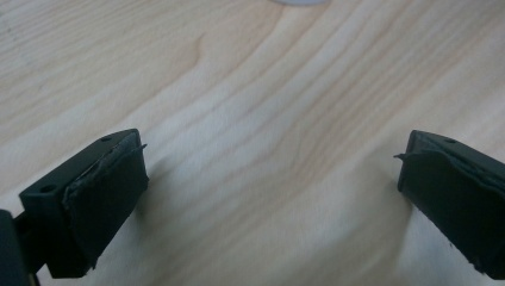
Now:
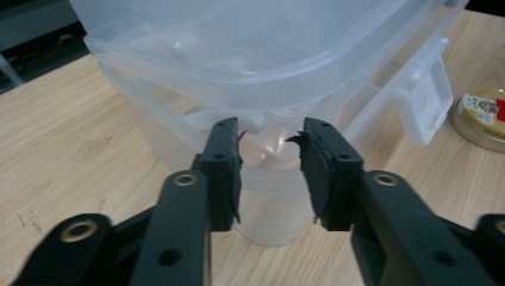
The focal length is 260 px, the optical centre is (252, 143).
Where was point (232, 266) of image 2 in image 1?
[264, 61]
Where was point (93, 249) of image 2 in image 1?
on the gripper
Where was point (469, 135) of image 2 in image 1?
out of view
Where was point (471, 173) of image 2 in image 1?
out of view
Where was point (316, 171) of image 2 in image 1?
on the gripper
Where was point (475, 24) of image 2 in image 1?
out of view
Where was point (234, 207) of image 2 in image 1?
on the gripper
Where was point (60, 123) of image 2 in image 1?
out of view
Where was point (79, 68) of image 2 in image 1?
out of view
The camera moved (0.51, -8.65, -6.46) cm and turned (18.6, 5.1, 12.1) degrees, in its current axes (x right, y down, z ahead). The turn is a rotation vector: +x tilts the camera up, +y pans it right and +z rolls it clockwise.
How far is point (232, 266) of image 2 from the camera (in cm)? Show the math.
Match in image 1: (264, 61)
Lens distortion: small
With the camera's turn undone = (264, 61) rotated by (-18.6, -5.1, -12.1) degrees = (233, 149)
Parallax in y = 149 − 266 = -117 px
Pixels from centre = 149 − 143 = 6 px
Depth = (focal length × move down − pixels from centre × move ahead) ÷ parallax = (260 × (-8.65) − 6 × (-6.46)) ÷ (-117) = (-2249 − (-38.76)) ÷ (-117) = -2210.24 ÷ (-117) = 18.9 cm
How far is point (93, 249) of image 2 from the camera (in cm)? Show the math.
Match in image 1: it moves with the camera, so can't triangulate
Estimated depth ≈ 5.3 cm
